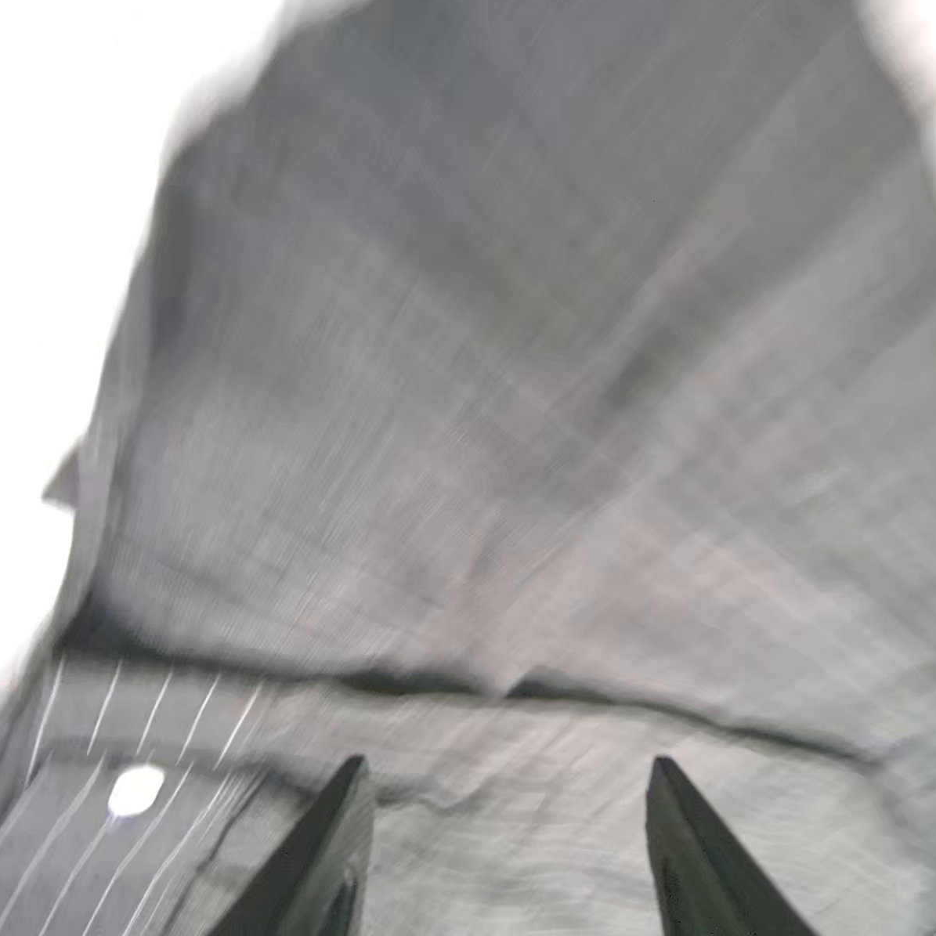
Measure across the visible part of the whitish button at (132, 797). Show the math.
Actual size ≈ 1.9 cm
Edges: (124, 817), (146, 764)
Size in pixels = √((146 - 124)² + (817 - 764)²) = 57 px
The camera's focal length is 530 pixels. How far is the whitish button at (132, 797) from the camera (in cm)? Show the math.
Depth = focal length × actual size / size in pixels = 530 × 1.9 / 57 = 17.7 cm
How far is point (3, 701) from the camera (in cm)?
14.9
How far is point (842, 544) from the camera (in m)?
0.229
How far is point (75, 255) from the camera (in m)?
0.126
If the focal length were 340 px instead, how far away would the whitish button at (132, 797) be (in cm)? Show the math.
Depth = focal length × actual size / size in pixels = 340 × 1.9 / 57 = 11.3 cm
